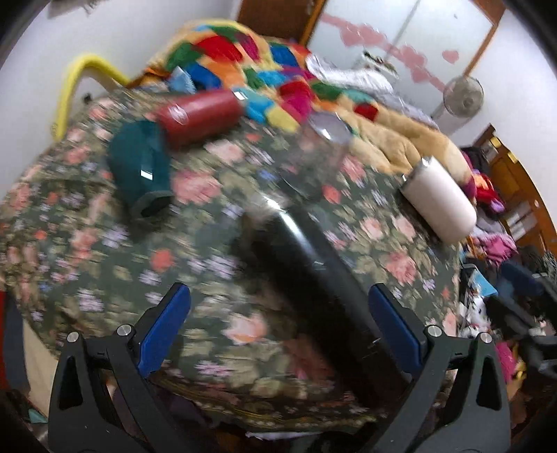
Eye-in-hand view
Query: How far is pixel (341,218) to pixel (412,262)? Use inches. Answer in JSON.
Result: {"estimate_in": 4.8}
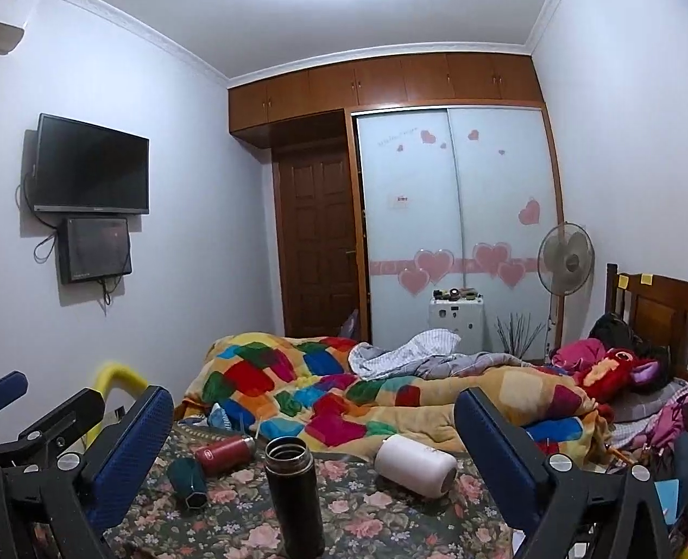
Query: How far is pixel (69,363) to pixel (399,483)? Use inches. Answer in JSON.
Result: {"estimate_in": 54.5}
